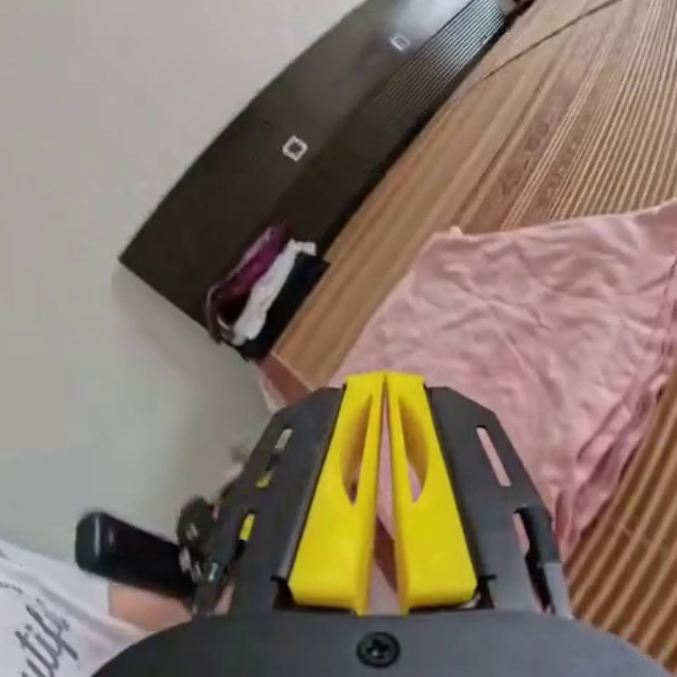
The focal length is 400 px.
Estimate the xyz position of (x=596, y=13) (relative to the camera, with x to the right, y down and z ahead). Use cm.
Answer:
(73.2, -95.7, 78.8)

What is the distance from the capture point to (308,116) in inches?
73.03

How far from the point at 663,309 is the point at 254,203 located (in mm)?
1828

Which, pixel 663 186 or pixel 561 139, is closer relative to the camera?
pixel 663 186

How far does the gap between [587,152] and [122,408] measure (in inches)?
81.24

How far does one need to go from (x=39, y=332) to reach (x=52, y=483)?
77.0 centimetres

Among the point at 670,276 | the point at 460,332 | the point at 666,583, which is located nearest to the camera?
the point at 666,583

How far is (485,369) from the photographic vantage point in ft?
1.34

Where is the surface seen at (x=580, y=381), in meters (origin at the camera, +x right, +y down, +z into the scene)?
(0.202, 0.037, 0.300)

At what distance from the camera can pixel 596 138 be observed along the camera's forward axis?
49.9 centimetres

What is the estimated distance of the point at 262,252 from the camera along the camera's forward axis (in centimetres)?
138.8

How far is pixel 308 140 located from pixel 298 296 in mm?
963

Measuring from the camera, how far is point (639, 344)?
0.857 feet

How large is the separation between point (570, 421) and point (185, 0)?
247.2cm

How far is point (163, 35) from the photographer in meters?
1.60

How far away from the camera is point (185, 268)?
180.5 cm

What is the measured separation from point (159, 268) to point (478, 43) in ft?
7.49

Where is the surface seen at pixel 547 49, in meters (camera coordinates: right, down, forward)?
(0.624, -0.891, 0.940)

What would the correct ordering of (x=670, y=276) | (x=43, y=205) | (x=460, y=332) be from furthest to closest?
1. (x=43, y=205)
2. (x=460, y=332)
3. (x=670, y=276)

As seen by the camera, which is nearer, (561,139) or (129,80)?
(561,139)

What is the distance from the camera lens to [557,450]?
0.930 ft

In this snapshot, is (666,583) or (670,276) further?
(670,276)

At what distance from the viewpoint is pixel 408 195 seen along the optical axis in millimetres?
1140
